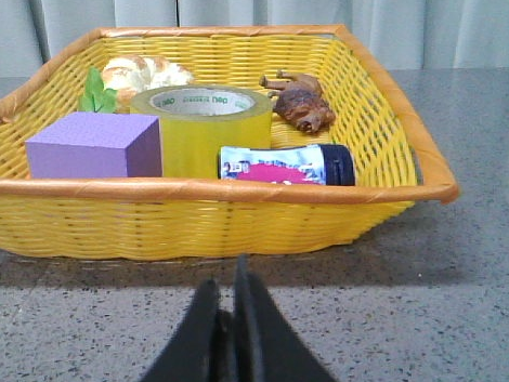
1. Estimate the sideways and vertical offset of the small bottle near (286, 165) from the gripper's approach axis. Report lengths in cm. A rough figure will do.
Move the gripper 3 centimetres to the right and 3 centimetres down.
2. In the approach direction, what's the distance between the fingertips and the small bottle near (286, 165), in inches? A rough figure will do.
About 8 inches.
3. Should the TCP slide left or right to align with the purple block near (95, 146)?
Should be left.
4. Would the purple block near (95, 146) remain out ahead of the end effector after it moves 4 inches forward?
Yes
